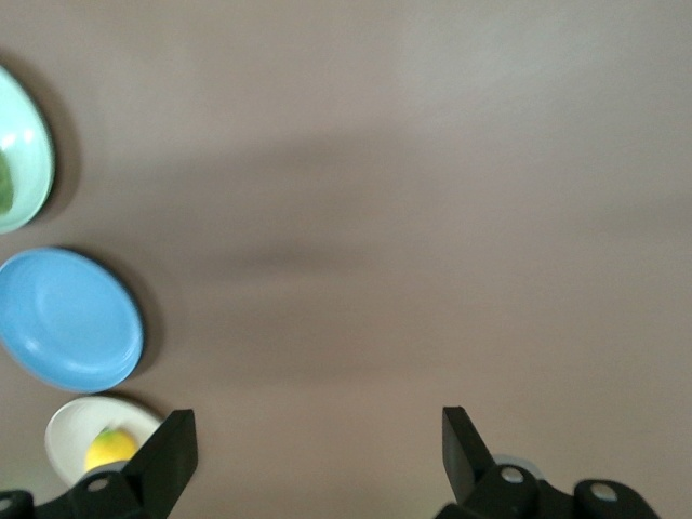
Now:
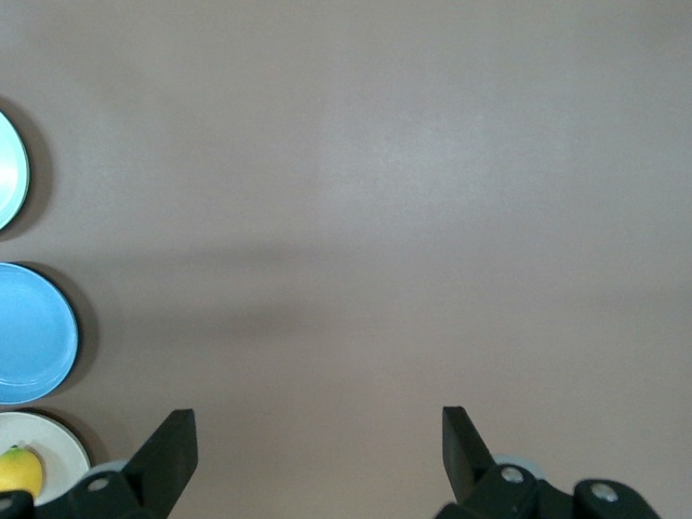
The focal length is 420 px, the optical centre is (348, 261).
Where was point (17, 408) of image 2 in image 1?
[100, 389]
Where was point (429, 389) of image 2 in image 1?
[547, 364]
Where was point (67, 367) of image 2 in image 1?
[136, 353]
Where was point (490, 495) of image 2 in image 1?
on the gripper
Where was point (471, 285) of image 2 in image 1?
[610, 238]
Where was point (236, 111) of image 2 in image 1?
[281, 30]
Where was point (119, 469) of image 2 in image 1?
on the gripper
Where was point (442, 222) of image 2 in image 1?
[572, 156]
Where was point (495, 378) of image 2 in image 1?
[635, 350]
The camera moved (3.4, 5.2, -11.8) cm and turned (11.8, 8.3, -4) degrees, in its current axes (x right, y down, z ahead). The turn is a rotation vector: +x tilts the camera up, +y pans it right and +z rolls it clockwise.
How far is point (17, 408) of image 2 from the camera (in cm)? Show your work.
Match in image 1: (100, 389)
Lens distortion: small
With the camera's turn undone = (100, 389) rotated by (-11.8, -8.3, 4) degrees = (-34, 489)
Parallax in y = 489 - 408 = 81 px
Pixels from centre = 489 - 261 = 228 px
Depth = (focal length * move down - pixels from centre * move ahead) / parallax = (420 * 5.2 - 228 * (-11.8)) / 81 = (2184 - (-2690.4)) / 81 = 4874.4 / 81 = 60.2 cm
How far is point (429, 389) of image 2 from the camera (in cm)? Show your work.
Match in image 1: (547, 364)
Lens distortion: small
With the camera's turn undone = (547, 364) rotated by (-11.8, -8.3, 4) degrees = (478, 465)
Parallax in y = 465 - 389 = 76 px
Pixels from centre = 465 - 261 = 204 px
Depth = (focal length * move down - pixels from centre * move ahead) / parallax = (420 * 5.2 - 204 * (-11.8)) / 76 = (2184 - (-2407.2)) / 76 = 4591.2 / 76 = 60.4 cm
